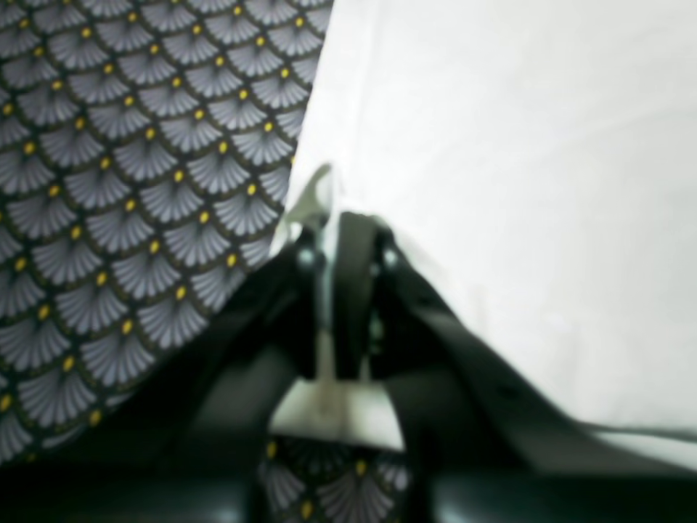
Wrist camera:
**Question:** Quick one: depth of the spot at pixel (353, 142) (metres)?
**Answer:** Around 0.216 m.

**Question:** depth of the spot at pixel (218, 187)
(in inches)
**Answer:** Roughly 8.0 in.

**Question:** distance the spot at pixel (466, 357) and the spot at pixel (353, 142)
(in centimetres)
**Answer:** Best guess: 16.9 cm.

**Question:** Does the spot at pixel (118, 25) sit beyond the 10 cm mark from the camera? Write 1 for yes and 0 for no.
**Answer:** 1

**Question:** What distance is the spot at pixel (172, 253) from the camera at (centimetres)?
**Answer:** Depth: 19.2 cm.

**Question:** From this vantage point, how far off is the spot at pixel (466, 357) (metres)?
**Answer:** Estimated at 0.070 m.

